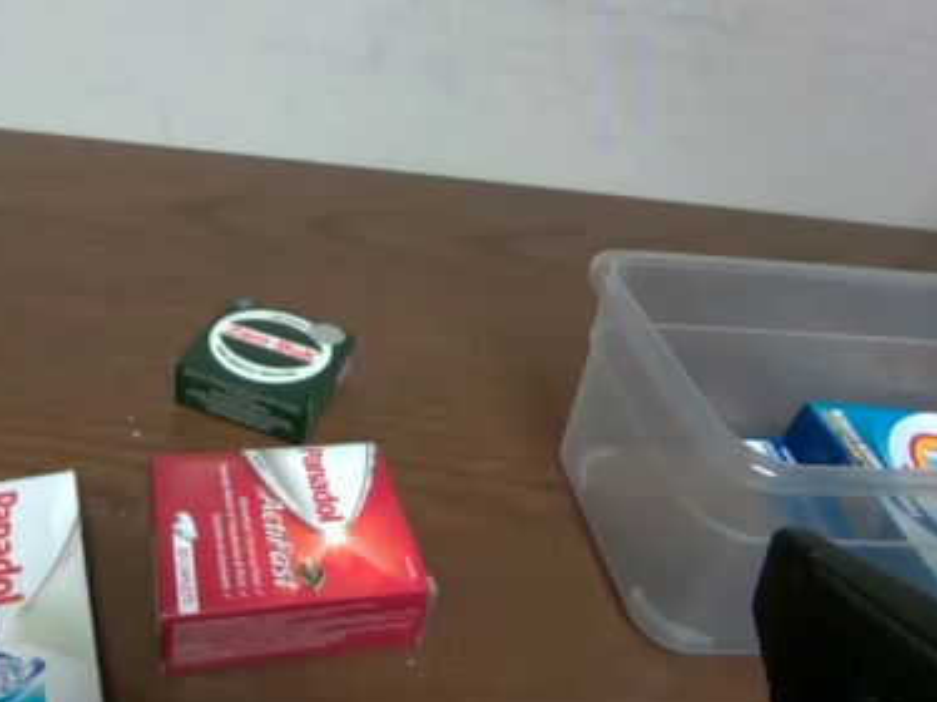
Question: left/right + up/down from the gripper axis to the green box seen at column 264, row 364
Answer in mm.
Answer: Shift 39 mm left and 116 mm down.

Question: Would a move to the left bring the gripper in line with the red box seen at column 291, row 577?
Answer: yes

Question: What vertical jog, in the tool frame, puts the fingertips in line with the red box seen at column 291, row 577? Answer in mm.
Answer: It's 126 mm down in the gripper's frame.

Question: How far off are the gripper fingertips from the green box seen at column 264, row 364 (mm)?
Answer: About 267 mm straight-line.

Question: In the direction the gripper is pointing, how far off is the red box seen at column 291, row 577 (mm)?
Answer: Around 123 mm forward.

